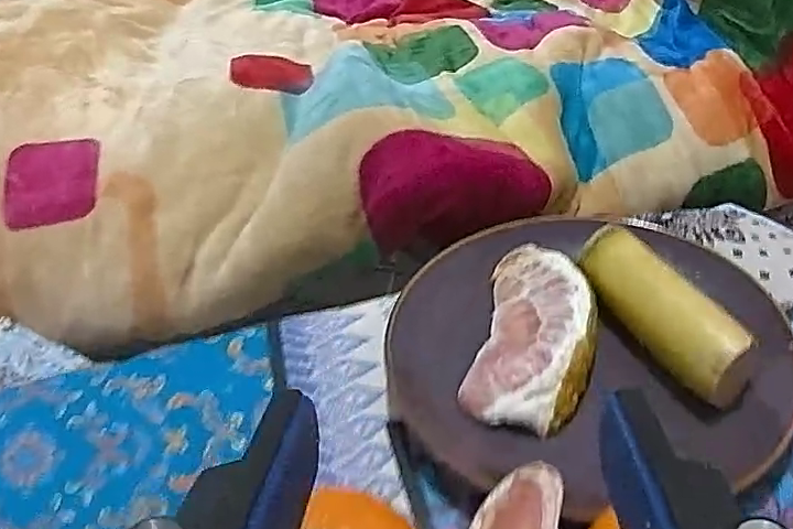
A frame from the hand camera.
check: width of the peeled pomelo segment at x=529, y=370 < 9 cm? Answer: yes
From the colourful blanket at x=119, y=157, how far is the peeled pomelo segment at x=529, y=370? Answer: 39.9 cm
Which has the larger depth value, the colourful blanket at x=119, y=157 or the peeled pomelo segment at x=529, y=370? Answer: the colourful blanket
